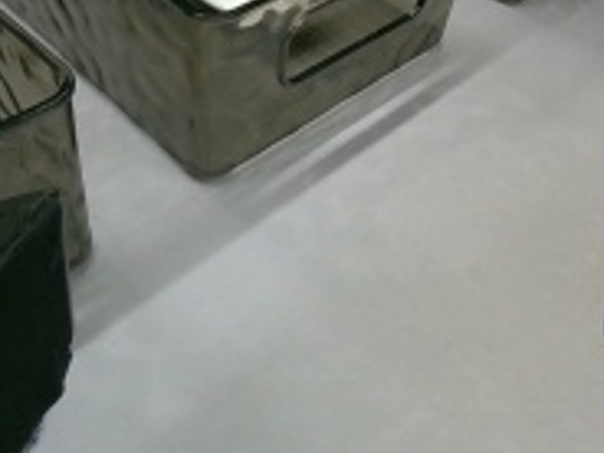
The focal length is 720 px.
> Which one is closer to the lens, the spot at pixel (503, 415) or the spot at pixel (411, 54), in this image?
the spot at pixel (503, 415)
